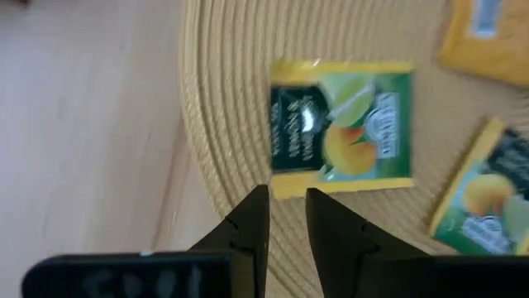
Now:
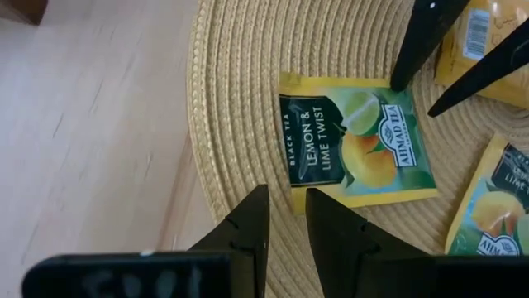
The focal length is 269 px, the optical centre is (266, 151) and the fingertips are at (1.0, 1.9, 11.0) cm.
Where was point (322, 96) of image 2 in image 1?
[314, 85]
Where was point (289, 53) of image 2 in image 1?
[283, 40]
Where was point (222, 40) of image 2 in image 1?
[213, 31]
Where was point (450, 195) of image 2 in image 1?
[441, 179]
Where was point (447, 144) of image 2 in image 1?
[441, 130]
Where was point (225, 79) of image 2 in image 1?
[217, 72]
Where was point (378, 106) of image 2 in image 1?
[371, 95]
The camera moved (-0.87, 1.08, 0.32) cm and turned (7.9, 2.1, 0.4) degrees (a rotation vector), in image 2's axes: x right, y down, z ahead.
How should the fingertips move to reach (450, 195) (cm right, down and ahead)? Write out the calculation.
Same point in image 1: (441, 179)
Lens distortion: small
With the camera's turn undone = (441, 179) rotated by (-7.9, -2.1, -0.4) degrees = (432, 215)
Disparity in y = 215 − 195 = 20 px
Pixels from centre = 215 − 151 = 64 px
Depth = (focal length × move down − pixels from centre × move ahead) ÷ disparity = (269 × 1.08 − 64 × 0.32) ÷ 20 = (290.52 − 20.48) ÷ 20 = 270.04 ÷ 20 = 13.5 cm
Right of the camera ≈ 9.4 cm
Down from the camera ≈ 2.2 cm
From the fingertips = (right, down, depth) − fingertips = (9.4, 2.2, 13.5) − (1.0, 1.9, 11.0) = (8.4, 0.3, 2.5) cm
Would the fingertips close on that exact spot? no
